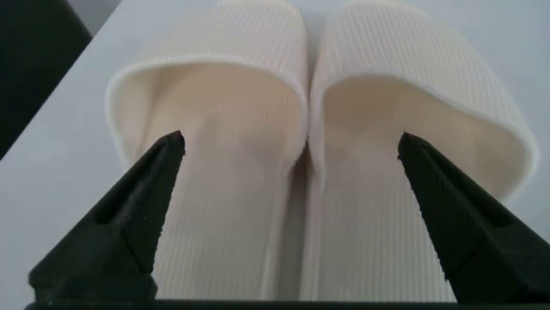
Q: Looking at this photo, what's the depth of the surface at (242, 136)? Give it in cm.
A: 20.0
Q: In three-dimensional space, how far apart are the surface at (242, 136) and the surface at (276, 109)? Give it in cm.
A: 3.0
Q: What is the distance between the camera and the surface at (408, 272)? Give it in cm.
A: 15.6
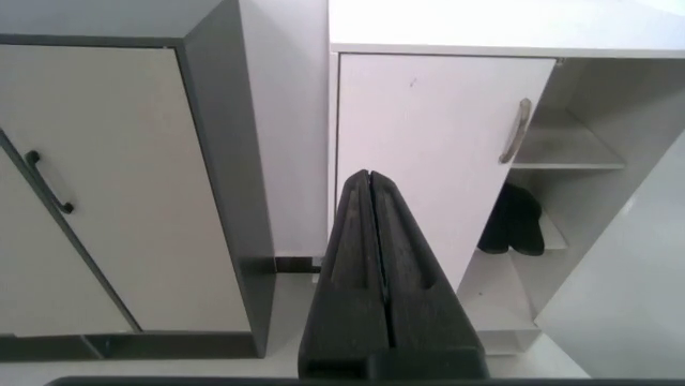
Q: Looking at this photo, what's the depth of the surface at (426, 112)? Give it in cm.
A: 50.2
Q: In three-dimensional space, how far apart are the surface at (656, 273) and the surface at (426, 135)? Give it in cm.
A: 54.2
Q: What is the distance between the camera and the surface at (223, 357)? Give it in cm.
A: 104.5
